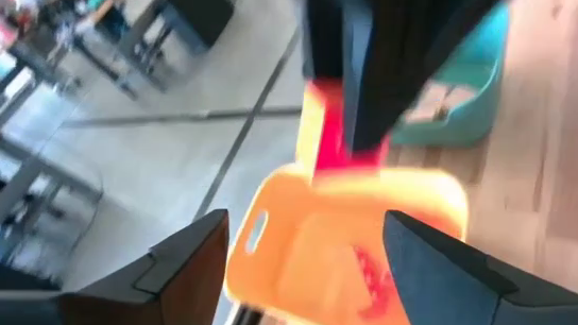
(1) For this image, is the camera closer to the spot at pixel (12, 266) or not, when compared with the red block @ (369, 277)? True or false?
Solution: False.
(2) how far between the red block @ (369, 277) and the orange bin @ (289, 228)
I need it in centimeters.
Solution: 10.4 cm.
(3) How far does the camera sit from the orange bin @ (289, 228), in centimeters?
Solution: 39.4 cm.
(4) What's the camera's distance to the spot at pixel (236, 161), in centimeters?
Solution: 198.3 cm.
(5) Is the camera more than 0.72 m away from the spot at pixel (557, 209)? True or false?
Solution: False.
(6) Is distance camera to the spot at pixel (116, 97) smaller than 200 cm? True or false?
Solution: False.
